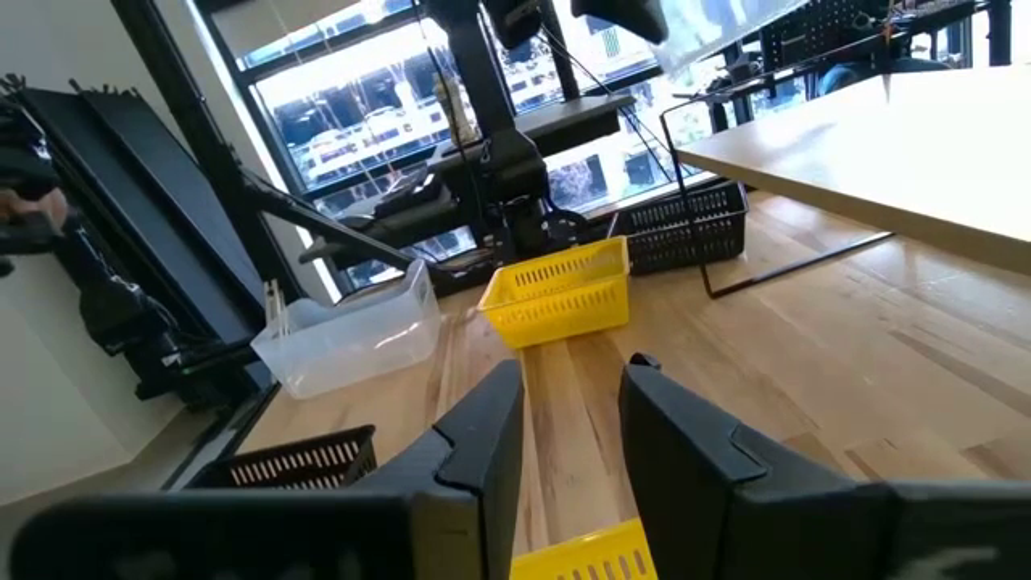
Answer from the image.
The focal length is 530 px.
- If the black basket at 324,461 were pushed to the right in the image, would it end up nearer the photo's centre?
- Yes.
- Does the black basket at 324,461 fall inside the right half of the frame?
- No.
